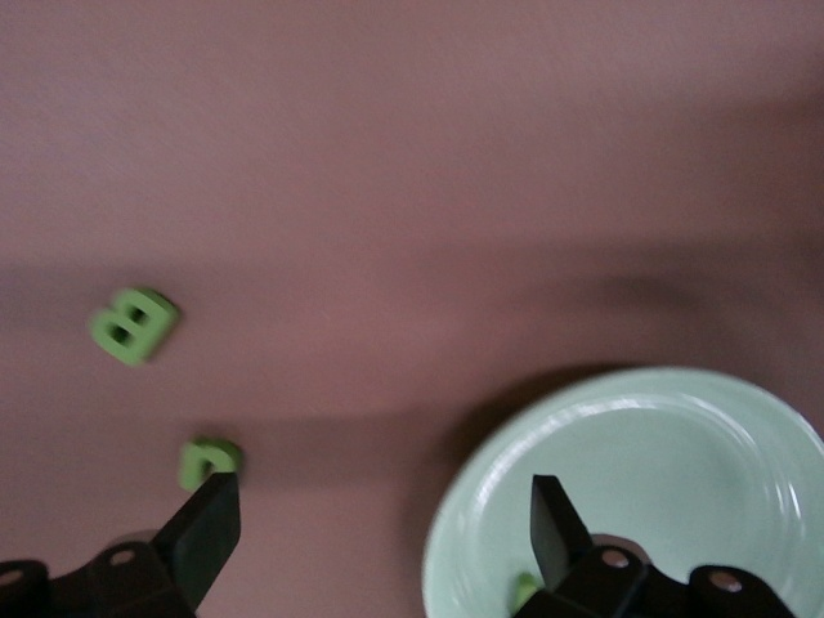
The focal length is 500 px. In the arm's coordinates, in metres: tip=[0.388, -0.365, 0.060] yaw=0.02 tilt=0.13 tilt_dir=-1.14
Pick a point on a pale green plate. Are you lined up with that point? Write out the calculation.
Pale green plate: pixel (685, 462)
Where the gripper would land: (386, 416)
Offset right in the image ≈ 0.145 m
Offset up in the image ≈ -0.030 m
Image right, in the arm's axes = (cos(yaw), sin(yaw)) = (cos(0.02), sin(0.02)) = (1.000, 0.020)
Image up, in the arm's axes = (-sin(yaw), cos(yaw)) = (-0.020, 1.000)
Move = offset right × image right + offset up × image up = 0.145 × (1.000, 0.020) + (-0.030) × (-0.020, 1.000) = (0.146, -0.027) m
Goal = tip + move = (0.388, -0.365) + (0.146, -0.027) = (0.534, -0.392) m
Distance to move = √(0.146² + (-0.027)²) = 0.148 m
Lined up (within 0.02 m)? 0.148 ≥ 0.02, so no
